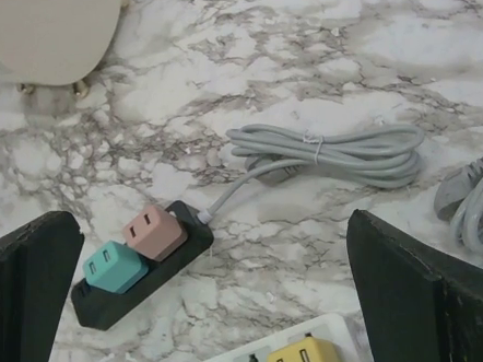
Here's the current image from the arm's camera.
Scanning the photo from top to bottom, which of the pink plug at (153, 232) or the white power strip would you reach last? The white power strip.
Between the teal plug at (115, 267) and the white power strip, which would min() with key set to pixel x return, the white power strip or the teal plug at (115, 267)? The teal plug.
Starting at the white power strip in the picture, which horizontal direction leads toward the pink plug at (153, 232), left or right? Left.
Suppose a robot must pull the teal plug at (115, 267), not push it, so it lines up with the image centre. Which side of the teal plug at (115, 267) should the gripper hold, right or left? Right.
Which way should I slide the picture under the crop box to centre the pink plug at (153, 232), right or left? Right.
